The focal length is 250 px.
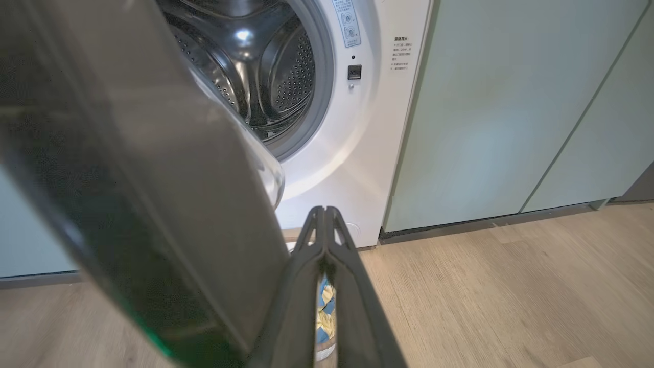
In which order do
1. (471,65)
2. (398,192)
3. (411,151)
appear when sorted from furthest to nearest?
(398,192) → (411,151) → (471,65)

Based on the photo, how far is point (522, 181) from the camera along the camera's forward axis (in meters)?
0.620

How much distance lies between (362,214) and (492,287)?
387mm

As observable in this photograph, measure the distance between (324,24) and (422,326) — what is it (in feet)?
2.031

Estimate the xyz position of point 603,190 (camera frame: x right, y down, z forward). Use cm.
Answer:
(85.1, 3.6, 71.9)

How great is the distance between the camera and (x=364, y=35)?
1.181 ft

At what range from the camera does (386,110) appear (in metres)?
0.426

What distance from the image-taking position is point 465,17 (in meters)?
0.351

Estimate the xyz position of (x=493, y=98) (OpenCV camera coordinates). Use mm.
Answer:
(307, -146, 449)

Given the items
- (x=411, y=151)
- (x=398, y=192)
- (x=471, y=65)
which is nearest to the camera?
(x=471, y=65)

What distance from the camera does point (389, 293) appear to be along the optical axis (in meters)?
0.611

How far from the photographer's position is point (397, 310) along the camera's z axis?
0.577 metres

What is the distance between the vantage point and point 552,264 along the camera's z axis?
26.34 inches

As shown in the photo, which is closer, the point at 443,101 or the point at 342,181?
the point at 443,101

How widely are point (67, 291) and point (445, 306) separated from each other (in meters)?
0.964

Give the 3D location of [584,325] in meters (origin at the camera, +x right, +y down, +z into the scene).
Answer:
(0.598, 0.340, 0.536)

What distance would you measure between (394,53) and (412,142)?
173mm

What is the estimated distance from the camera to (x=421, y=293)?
610 millimetres

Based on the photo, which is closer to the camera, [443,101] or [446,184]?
[443,101]

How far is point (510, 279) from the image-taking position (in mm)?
636

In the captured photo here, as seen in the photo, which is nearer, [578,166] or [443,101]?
[443,101]

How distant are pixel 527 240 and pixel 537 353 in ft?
1.118

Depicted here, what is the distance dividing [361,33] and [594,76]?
0.485 m
